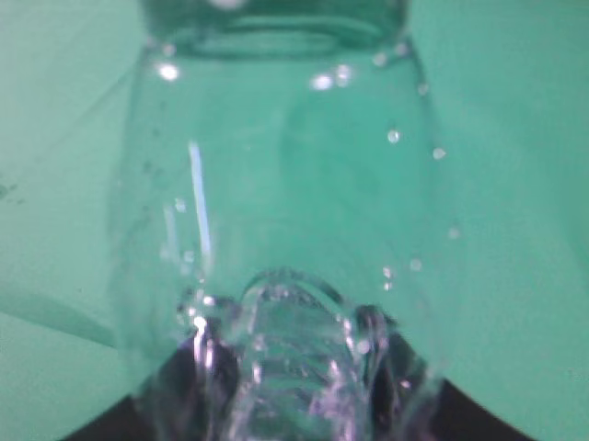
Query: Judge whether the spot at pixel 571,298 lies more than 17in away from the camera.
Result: Nope
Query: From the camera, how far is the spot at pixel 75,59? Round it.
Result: 17in
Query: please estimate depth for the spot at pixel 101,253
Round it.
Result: 10in
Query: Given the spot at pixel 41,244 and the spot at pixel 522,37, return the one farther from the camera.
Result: The spot at pixel 522,37
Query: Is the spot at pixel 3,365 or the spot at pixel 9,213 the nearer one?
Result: The spot at pixel 3,365
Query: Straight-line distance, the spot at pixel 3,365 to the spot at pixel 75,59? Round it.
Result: 12in
